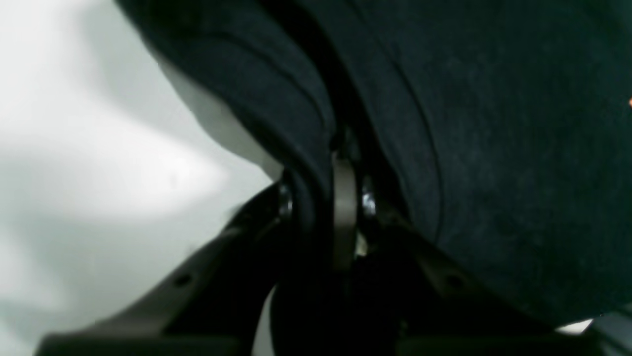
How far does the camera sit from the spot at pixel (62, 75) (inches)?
Looks like 4.6 in.
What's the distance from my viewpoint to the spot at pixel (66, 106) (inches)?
That's 4.8 in.
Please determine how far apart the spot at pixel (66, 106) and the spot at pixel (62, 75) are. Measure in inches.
Around 0.5 in, point to point.
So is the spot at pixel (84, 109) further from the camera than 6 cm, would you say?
Yes.
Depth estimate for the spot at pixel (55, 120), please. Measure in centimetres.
Its depth is about 12.1 cm.
